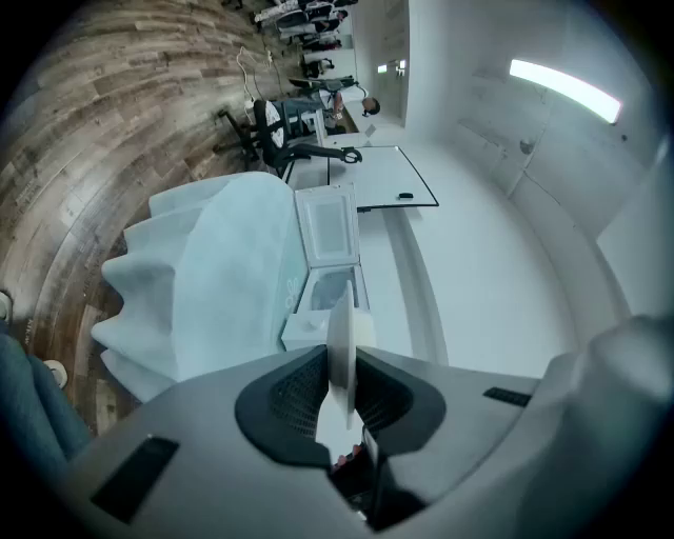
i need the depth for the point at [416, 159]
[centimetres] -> I'd estimate 178.8 centimetres.
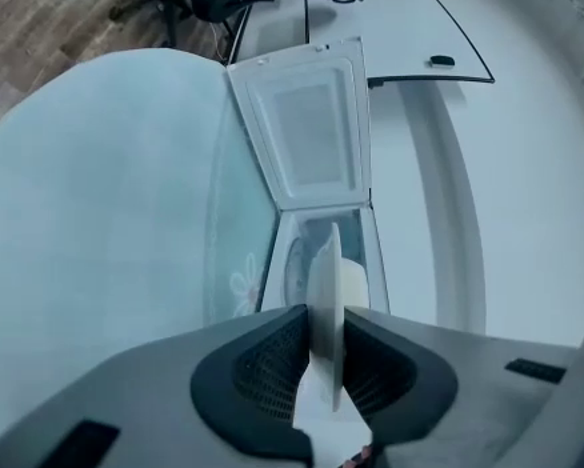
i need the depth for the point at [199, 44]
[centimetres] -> I'd estimate 113.1 centimetres.
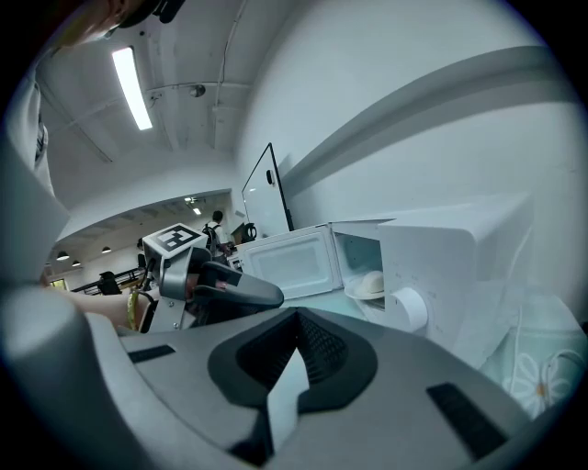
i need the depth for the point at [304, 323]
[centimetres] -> I'd estimate 8.7 centimetres.
